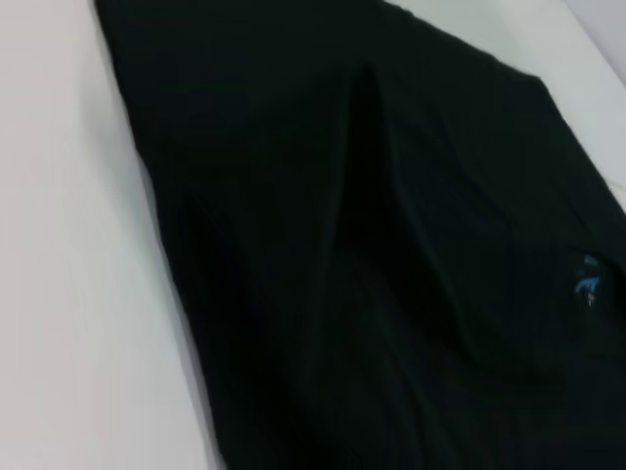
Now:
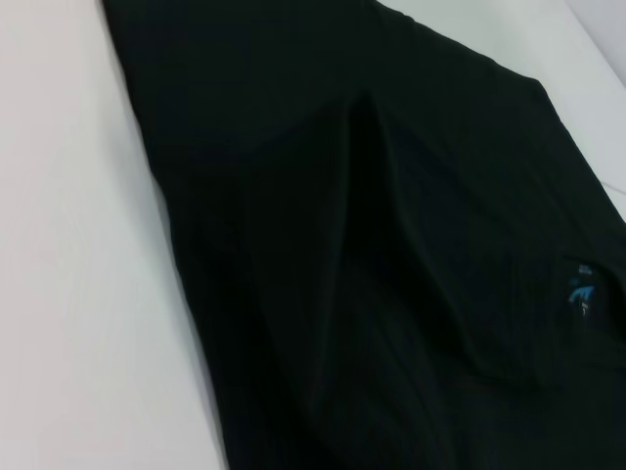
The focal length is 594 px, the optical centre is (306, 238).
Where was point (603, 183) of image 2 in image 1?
[605, 178]
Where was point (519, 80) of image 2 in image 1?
[520, 76]
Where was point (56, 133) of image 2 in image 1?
[40, 116]
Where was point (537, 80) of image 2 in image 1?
[538, 77]
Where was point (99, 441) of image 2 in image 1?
[79, 428]
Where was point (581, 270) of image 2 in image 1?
[587, 261]
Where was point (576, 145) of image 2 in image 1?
[579, 141]
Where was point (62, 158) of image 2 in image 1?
[46, 140]
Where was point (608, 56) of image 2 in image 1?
[611, 55]
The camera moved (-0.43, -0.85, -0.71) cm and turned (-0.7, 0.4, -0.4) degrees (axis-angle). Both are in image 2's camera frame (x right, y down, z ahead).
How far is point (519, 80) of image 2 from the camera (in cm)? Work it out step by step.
Same point in image 1: (520, 76)
Lens distortion: small
Without the rotation = (520, 76) rotated by (0.7, -0.4, 0.4) degrees = (517, 70)
Shift in y = 70 - 80 = -10 px
Pixels from centre = 70 - 238 = -168 px
Depth = (focal length * move down - pixels from centre * move ahead) / shift = (594 * (-0.85) - (-168) * (-0.71)) / (-10) = (-504.9 - 119.28) / (-10) = -624.18 / (-10) = 62.4 cm
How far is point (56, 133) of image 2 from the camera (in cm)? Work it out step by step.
Same point in image 1: (40, 116)
Lens distortion: small
Without the rotation = (40, 116) rotated by (0.7, -0.4, 0.4) degrees = (35, 106)
Shift in y = 106 - 133 = -27 px
Pixels from centre = 106 - 238 = -132 px
Depth = (focal length * move down - pixels from centre * move ahead) / shift = (594 * (-0.85) - (-132) * (-0.71)) / (-27) = (-504.9 - 93.72) / (-27) = -598.62 / (-27) = 22.2 cm
